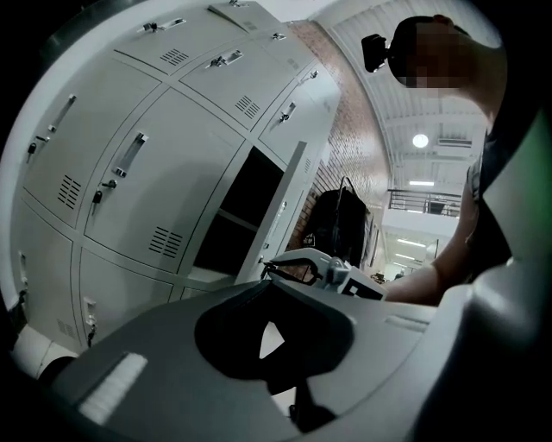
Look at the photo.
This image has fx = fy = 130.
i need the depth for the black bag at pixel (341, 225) 109.6 centimeters
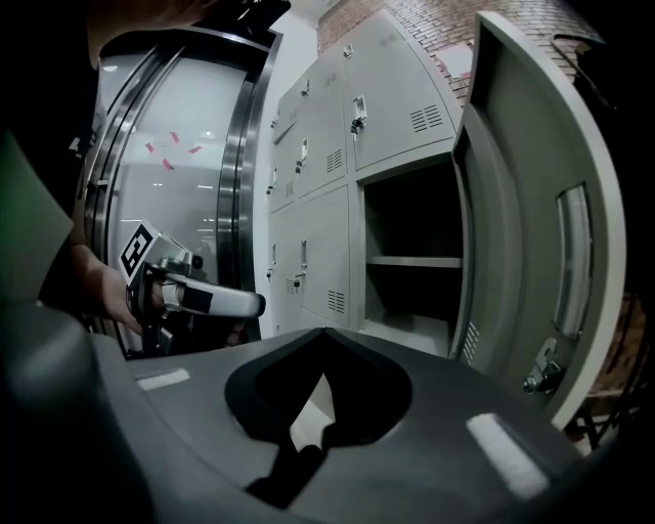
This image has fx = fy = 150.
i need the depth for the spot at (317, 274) 52.7 centimeters
